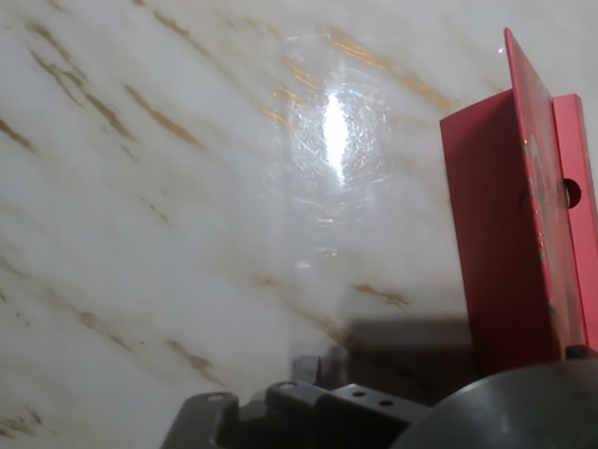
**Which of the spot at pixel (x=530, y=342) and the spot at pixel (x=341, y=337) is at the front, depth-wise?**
The spot at pixel (x=530, y=342)

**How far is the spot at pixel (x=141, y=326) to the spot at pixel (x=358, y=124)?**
About 0.225 m

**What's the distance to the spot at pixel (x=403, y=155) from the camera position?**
About 0.421 m

